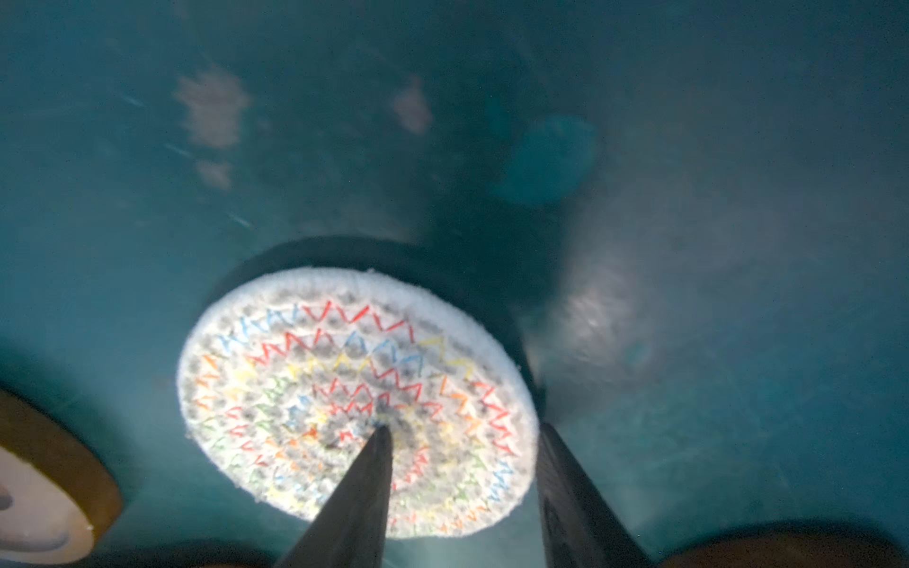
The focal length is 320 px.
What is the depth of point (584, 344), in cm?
8.2
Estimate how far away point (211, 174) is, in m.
0.071
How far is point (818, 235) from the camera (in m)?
0.066
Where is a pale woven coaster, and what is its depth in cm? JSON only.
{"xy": [323, 353], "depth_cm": 8.0}
